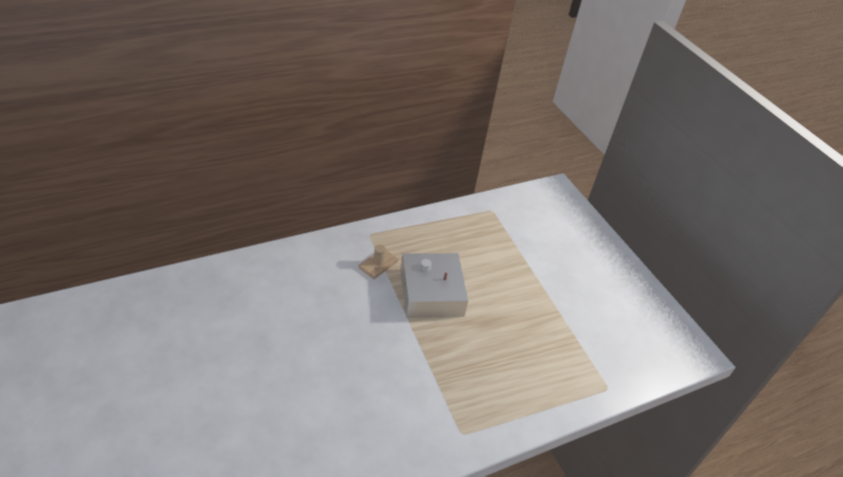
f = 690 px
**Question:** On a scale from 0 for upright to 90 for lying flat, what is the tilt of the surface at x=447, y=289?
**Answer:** 90°.

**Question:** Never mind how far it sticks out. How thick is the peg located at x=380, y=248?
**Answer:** 1.9 cm.

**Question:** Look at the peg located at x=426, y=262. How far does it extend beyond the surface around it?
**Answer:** 1.2 cm.

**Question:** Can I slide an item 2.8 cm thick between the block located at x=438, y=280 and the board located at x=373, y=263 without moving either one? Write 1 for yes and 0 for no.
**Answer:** 0

